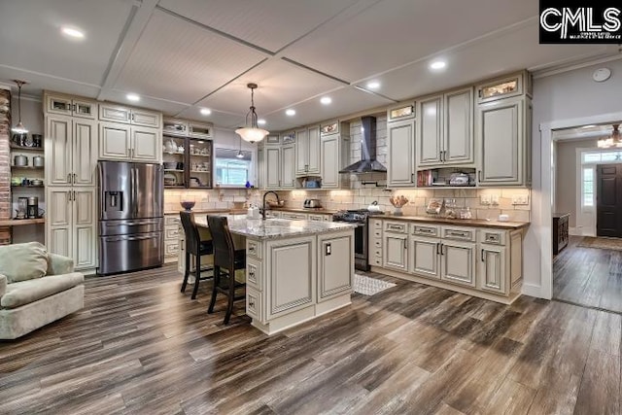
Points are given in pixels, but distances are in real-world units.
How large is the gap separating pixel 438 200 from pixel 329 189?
207cm

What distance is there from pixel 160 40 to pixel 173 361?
9.16 feet

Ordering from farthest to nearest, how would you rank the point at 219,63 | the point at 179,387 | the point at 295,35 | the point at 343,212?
the point at 343,212
the point at 219,63
the point at 295,35
the point at 179,387

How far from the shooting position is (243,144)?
698 centimetres

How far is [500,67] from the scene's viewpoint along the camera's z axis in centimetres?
345

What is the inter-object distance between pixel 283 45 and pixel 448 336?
308 centimetres

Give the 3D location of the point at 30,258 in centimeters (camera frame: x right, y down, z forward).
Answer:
(-278, 50, 306)

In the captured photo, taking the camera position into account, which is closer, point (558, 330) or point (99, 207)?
point (558, 330)

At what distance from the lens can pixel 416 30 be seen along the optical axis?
105 inches

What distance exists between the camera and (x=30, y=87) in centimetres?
423

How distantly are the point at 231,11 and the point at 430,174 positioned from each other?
3.37m

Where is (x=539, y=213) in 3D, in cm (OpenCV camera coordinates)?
(272, 7, 368)

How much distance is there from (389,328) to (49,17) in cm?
395

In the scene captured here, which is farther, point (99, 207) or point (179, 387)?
point (99, 207)

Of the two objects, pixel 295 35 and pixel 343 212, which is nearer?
pixel 295 35

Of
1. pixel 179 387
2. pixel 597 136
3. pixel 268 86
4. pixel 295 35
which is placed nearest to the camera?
pixel 179 387

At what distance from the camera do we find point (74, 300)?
3.13 meters

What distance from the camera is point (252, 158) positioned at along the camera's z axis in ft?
23.5

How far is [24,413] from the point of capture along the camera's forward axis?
1793mm

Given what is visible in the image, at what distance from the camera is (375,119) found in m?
5.49

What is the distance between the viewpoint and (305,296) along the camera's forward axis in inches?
119

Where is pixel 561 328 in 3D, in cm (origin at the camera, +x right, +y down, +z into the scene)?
(232, 113, 287)

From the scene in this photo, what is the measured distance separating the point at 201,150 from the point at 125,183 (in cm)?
180
